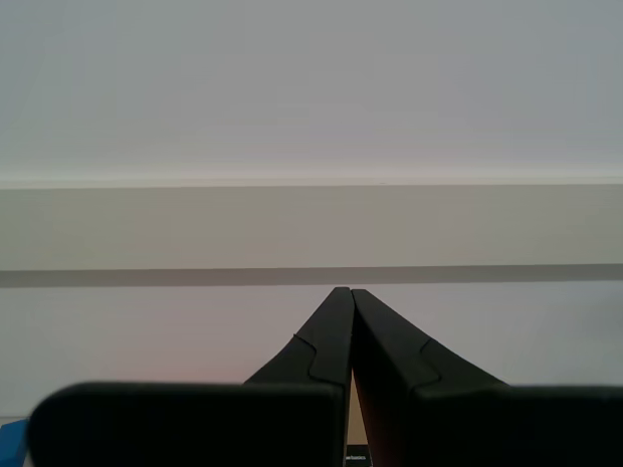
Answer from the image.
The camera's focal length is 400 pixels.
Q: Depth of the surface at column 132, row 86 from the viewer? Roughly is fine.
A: That's 30 cm.
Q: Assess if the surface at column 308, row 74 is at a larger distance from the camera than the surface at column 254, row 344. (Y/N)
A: N
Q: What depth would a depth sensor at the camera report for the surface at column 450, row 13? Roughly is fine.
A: That's 24 cm.
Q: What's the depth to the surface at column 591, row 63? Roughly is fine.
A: The depth is 24 cm.
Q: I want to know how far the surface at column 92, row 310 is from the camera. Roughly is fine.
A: That's 38 cm.
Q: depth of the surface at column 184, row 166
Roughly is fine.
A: I'd say 31 cm.
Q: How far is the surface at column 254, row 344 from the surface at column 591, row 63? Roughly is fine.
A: Around 32 cm, point to point.
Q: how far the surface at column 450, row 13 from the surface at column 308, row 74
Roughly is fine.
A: The distance is about 10 cm.
